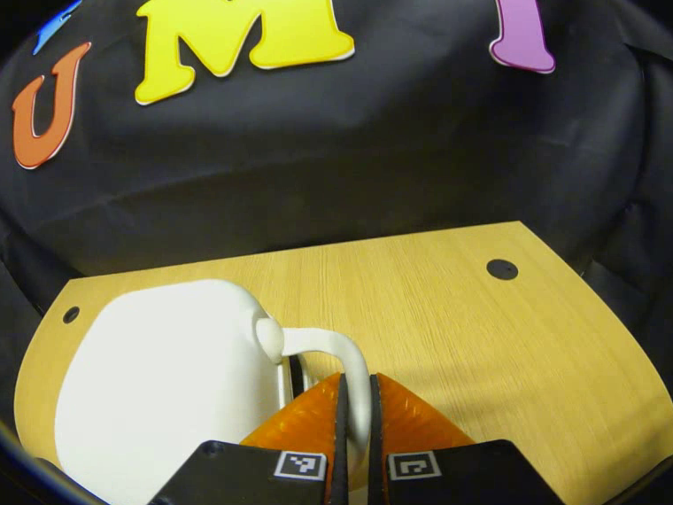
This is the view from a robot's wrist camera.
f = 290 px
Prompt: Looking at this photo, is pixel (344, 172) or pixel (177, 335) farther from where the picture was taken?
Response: pixel (344, 172)

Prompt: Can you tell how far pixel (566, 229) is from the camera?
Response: ~534 millimetres

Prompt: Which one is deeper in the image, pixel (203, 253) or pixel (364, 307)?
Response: pixel (203, 253)

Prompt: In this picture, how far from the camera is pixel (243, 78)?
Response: ~321 millimetres

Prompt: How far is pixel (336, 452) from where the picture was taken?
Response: ~70 millimetres

